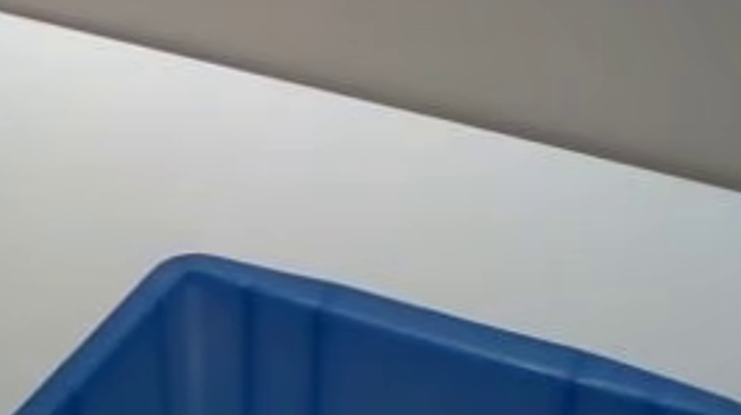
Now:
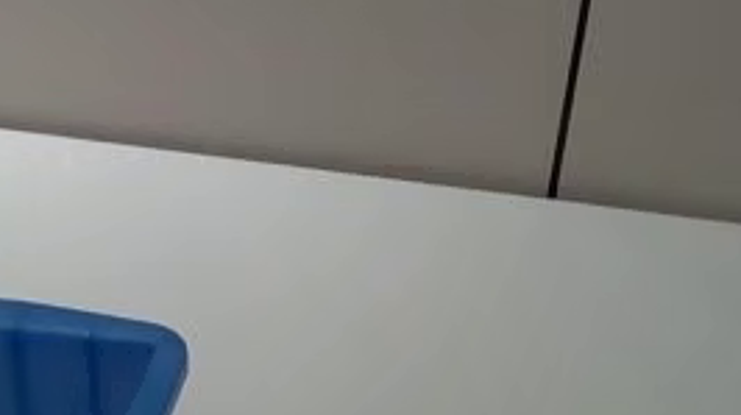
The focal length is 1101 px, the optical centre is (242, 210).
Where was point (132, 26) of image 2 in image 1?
[618, 27]
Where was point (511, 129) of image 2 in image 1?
out of view
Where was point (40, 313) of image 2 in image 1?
[597, 364]
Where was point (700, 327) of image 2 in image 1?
out of view
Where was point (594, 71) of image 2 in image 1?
out of view
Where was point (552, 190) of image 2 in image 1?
out of view
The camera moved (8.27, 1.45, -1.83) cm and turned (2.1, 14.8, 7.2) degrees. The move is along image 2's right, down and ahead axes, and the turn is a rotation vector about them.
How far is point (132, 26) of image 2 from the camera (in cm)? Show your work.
Same point in image 1: (618, 27)
Lens distortion: small
With the camera's turn undone = (618, 27) rotated by (-2.1, -14.8, -7.2) degrees = (298, 50)
Parallax in x = 298 − 132 = 166 px
Pixels from centre = 298 − 242 = 56 px
Depth = (focal length × move right − pixels from centre × move ahead) / parallax = (1101 × 8.27 − 56 × (-1.83)) / 166 = (9105.27 − (-102.48)) / 166 = 9207.75 / 166 = 55.5 cm
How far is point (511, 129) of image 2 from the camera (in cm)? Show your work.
Same point in image 1: out of view, so can't triangulate
Depth ≈ 52.7 cm
